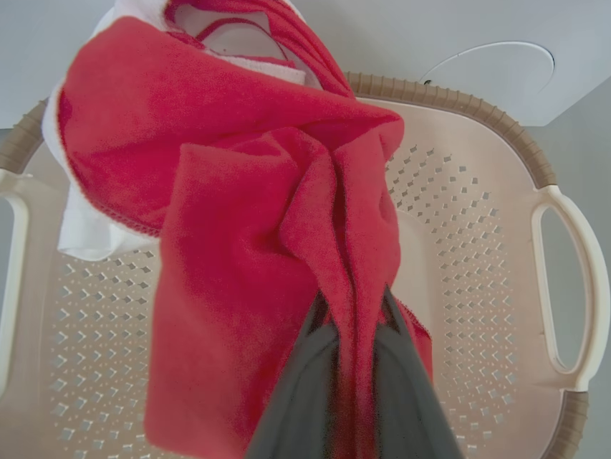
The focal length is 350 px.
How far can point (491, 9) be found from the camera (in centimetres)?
20.6

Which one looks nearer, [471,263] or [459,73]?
[471,263]

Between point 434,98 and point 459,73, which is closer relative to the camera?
point 434,98

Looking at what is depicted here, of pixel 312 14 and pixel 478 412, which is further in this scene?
pixel 312 14

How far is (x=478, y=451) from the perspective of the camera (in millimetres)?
159

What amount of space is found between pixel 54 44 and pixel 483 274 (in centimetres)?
29.7

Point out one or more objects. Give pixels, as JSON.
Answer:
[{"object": "basket", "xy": [494, 112]}]

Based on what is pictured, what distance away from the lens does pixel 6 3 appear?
0.207m

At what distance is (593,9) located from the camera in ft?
0.662

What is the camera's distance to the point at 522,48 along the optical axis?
9.43 inches

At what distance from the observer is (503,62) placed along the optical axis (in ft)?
0.843

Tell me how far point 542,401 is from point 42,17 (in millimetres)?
334

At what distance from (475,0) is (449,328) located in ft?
0.677

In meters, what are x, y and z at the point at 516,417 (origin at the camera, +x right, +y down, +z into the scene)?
(0.103, 0.093, 0.153)

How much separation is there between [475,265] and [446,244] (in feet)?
0.100

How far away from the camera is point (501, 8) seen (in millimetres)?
206

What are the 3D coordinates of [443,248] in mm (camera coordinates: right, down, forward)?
(96, 13, 233)

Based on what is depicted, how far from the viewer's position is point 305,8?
21.2 cm
